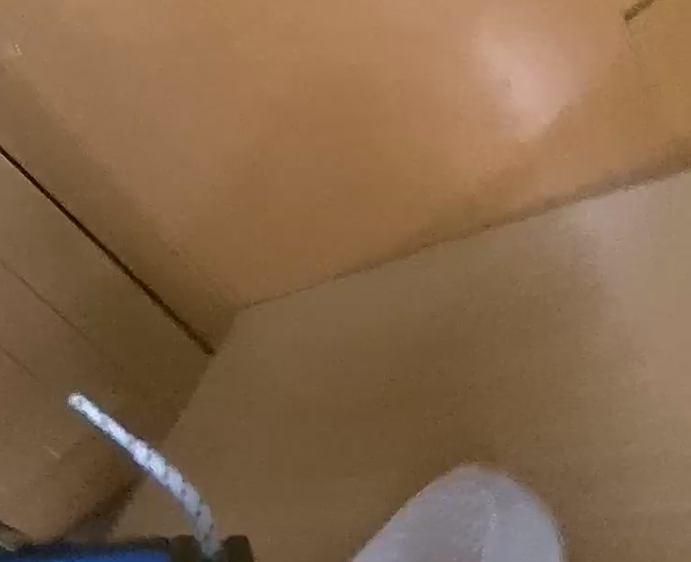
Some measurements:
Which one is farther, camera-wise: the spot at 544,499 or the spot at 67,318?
Looks like the spot at 67,318.

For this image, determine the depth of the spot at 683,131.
Roughly 44.4 centimetres.

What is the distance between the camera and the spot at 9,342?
Approximately 105.4 centimetres.

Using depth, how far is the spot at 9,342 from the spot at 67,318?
My estimate is 10.7 centimetres.

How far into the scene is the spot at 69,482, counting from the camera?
About 119.3 centimetres.

